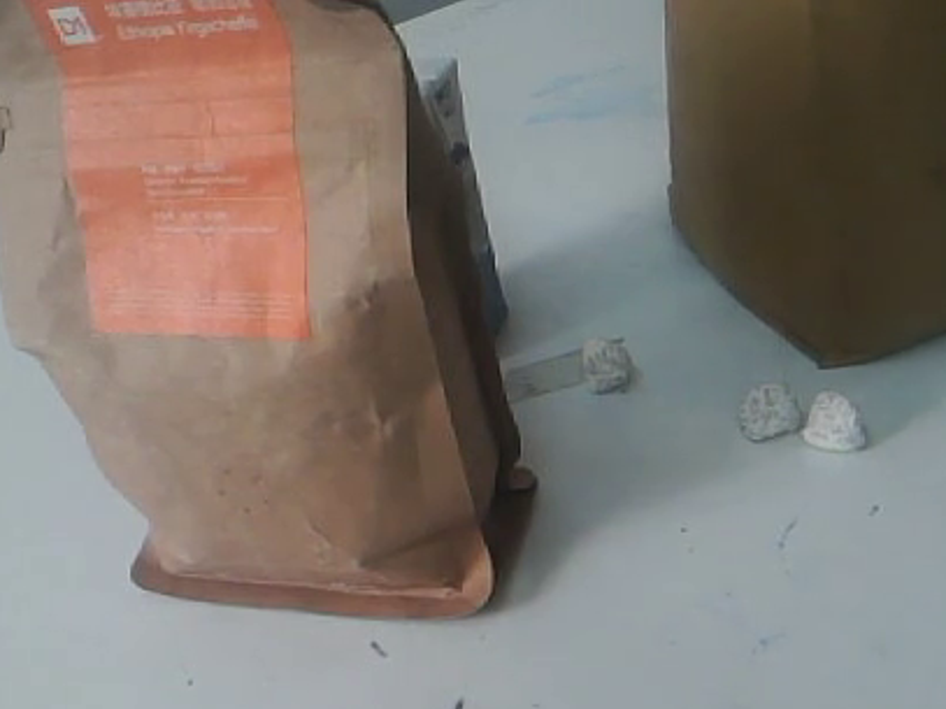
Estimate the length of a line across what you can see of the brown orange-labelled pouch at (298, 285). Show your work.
Physical size ≈ 10.5 cm
Endpoints: (38, 355), (466, 241)
Apparent size = √((466 − 38)² + (355 − 241)²) = 443 px
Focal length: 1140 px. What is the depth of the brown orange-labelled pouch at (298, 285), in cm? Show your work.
Depth = focal length × physical size ÷ apparent size = 1140 × 10.5 ÷ 443 = 27.0 cm
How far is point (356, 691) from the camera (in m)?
0.311
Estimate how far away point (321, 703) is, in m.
0.310
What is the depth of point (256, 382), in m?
0.261
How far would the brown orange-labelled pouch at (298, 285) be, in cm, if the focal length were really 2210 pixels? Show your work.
Depth = focal length × physical size ÷ apparent size = 2210 × 10.5 ÷ 443 = 52.4 cm
